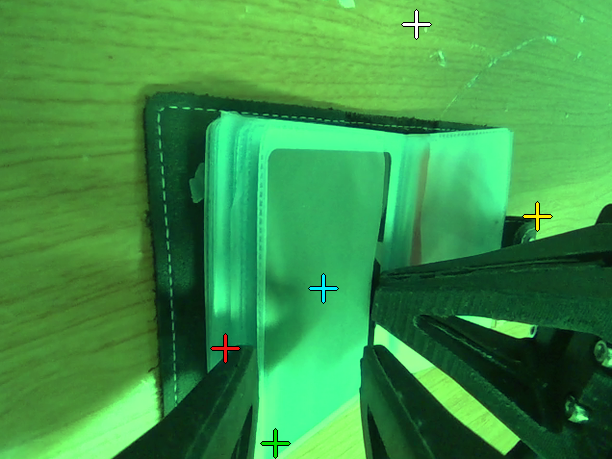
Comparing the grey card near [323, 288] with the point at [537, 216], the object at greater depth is the point at [537, 216].
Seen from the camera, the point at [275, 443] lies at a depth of 105 millimeters.
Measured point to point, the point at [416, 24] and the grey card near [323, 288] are 96 millimeters apart.
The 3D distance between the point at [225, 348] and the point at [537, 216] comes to 197 millimeters.
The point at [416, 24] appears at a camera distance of 130 millimeters.
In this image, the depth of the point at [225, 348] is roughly 97 millimeters.
